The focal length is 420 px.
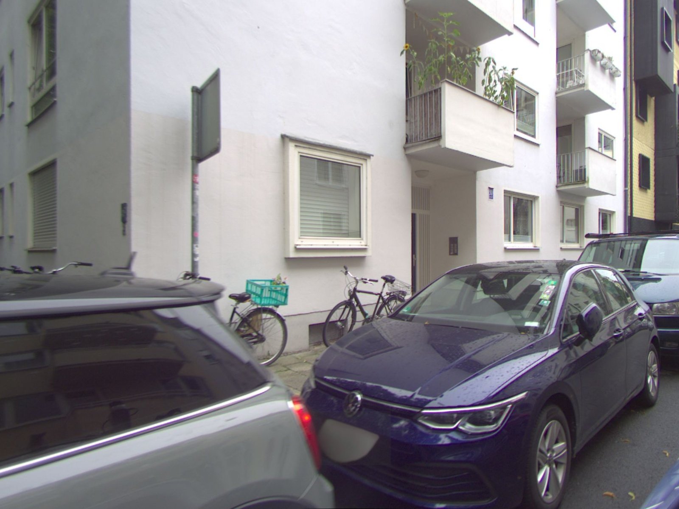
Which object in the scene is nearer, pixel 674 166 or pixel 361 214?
pixel 361 214

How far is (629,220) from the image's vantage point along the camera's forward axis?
16.1 m

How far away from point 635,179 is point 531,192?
916cm

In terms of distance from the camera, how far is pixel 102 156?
5.29 m

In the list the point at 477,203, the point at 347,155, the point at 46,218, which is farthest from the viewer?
the point at 477,203

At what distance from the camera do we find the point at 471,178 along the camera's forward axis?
363 inches

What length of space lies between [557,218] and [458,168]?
4.86m

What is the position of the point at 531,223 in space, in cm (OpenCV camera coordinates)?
(530, -81, 1138)

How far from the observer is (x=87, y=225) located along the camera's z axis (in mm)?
5681

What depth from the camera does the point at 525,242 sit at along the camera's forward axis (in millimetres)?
10798

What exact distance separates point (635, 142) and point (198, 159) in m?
18.4

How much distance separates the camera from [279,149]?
5.82m

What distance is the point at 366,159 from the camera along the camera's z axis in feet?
22.1

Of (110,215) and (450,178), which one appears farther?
(450,178)

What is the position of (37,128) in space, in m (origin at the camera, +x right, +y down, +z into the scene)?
(-5.24, -2.11, 7.51)

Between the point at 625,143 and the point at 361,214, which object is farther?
the point at 625,143

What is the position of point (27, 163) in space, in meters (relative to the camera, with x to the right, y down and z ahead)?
(-5.81, -1.65, 8.07)

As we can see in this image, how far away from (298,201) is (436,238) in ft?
15.3

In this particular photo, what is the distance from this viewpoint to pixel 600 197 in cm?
1420

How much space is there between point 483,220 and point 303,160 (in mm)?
4787

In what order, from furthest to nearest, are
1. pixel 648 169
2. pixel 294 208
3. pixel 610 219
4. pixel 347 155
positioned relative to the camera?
pixel 648 169 > pixel 610 219 > pixel 347 155 > pixel 294 208

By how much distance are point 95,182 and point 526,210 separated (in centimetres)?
1024

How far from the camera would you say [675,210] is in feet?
62.0
